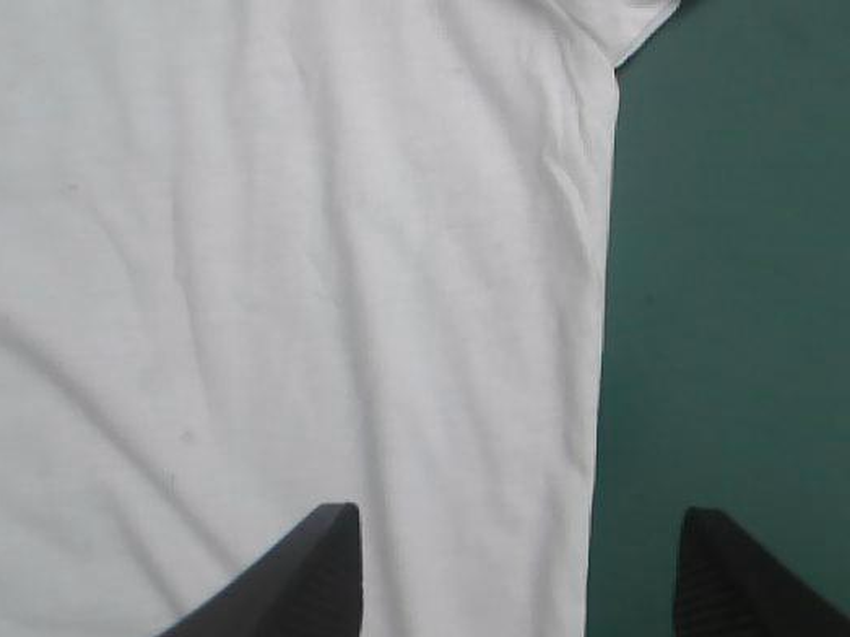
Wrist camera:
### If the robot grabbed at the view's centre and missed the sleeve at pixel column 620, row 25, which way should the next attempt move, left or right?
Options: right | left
right

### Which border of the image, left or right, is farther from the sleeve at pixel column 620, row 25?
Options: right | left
left

